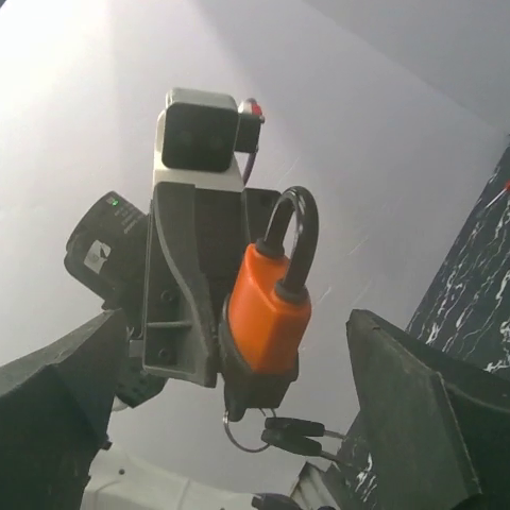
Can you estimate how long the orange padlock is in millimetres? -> 76 mm
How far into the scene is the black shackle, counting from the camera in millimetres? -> 144 mm
